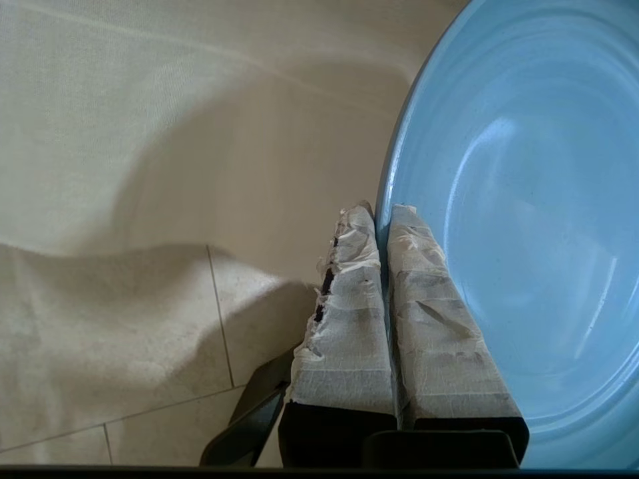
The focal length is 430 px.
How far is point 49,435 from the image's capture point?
2.069 ft

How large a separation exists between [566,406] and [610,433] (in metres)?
0.022

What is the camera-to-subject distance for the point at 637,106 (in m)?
0.174

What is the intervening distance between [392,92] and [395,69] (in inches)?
0.53

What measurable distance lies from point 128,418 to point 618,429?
0.668 metres

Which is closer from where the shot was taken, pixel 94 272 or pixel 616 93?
pixel 616 93

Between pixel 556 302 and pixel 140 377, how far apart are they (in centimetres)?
64.2

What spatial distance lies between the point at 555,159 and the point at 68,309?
0.659 meters

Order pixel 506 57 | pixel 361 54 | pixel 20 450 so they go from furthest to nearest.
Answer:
pixel 20 450 → pixel 361 54 → pixel 506 57

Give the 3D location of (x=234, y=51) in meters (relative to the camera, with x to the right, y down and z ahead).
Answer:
(-0.045, -0.100, 0.233)

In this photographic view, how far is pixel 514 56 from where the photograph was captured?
0.493 feet

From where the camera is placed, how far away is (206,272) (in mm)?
691

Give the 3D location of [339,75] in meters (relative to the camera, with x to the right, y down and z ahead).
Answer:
(0.012, -0.094, 0.250)

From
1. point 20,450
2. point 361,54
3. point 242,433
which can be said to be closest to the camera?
point 361,54

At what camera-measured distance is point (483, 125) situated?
0.155 meters

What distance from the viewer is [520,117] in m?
0.161

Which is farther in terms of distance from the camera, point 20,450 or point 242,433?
point 20,450

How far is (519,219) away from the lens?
0.168 meters

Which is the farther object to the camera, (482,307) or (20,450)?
(20,450)

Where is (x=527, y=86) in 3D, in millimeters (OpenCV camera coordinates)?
(78, -57, 157)

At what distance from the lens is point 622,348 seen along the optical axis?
0.188 metres

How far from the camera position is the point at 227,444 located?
0.458 meters

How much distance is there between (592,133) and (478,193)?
61mm
